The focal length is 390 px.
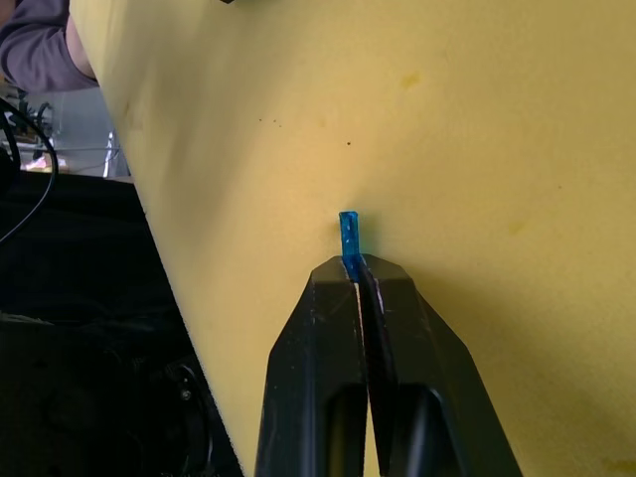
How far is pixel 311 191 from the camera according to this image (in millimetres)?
126

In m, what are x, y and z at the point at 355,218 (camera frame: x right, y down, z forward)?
(0.010, -0.005, 0.107)

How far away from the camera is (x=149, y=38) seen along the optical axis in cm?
26.1

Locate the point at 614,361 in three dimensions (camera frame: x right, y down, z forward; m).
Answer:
(0.053, 0.022, 0.067)

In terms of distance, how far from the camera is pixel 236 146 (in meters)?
0.165

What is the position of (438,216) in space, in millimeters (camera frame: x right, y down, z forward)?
(29, -4, 93)

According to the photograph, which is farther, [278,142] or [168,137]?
[168,137]

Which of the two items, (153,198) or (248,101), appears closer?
(248,101)

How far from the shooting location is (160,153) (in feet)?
0.800

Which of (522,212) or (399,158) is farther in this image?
(399,158)

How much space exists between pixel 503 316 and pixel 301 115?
0.087 m

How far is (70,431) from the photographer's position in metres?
0.223

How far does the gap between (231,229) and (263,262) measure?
3.0cm

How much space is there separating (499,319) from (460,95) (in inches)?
2.00

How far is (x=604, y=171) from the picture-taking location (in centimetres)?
6.9

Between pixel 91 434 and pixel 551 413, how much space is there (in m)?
0.251

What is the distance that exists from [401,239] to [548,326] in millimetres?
39

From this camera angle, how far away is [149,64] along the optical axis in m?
0.260

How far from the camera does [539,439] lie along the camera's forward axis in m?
0.076

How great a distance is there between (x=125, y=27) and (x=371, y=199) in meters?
0.302

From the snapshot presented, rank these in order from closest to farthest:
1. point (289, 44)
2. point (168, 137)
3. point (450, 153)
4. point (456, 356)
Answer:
point (456, 356)
point (450, 153)
point (289, 44)
point (168, 137)

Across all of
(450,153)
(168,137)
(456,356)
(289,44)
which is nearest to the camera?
(456,356)

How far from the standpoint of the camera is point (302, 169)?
0.129 meters
